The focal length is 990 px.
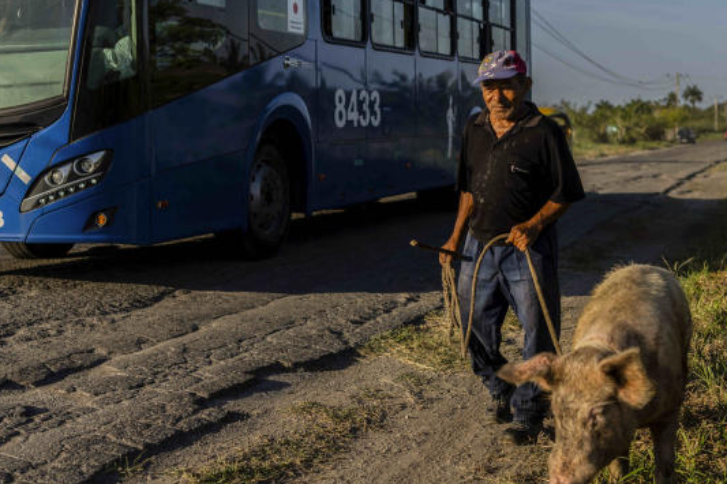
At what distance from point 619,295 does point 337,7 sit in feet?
23.7

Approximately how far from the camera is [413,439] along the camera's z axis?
457 centimetres

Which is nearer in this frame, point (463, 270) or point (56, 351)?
point (463, 270)

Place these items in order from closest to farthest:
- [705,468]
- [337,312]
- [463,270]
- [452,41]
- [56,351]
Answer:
[705,468]
[463,270]
[56,351]
[337,312]
[452,41]

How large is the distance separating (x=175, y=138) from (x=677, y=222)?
8.05 meters

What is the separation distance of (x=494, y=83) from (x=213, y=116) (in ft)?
13.9

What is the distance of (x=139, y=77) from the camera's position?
23.8ft

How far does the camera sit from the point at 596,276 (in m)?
9.06

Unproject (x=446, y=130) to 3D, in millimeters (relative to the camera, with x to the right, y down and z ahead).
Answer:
(1161, -1564, 13748)

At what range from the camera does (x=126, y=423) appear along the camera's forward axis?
4586 mm

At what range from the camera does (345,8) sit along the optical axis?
10733 mm

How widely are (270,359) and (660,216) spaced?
31.8 feet

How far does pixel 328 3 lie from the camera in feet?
34.0

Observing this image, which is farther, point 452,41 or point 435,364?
point 452,41

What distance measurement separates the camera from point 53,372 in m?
5.37

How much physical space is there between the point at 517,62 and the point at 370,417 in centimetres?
185

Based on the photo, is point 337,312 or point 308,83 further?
point 308,83

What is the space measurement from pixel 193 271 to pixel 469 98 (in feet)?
23.0

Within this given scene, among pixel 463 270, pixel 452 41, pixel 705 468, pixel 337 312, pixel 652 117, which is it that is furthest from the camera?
pixel 652 117

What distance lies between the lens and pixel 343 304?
7523mm

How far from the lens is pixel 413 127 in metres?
12.6

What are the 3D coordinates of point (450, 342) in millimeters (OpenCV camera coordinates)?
(559, 646, 6371)

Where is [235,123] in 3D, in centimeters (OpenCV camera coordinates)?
(-112, -104, 859)
